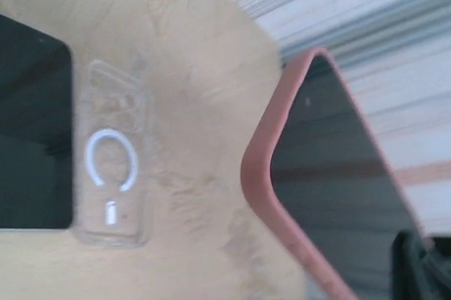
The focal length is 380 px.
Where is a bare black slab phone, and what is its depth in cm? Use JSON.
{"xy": [25, 124], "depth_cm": 26.2}
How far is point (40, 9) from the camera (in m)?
0.295
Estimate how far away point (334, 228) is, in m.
0.139
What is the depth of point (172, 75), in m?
0.421
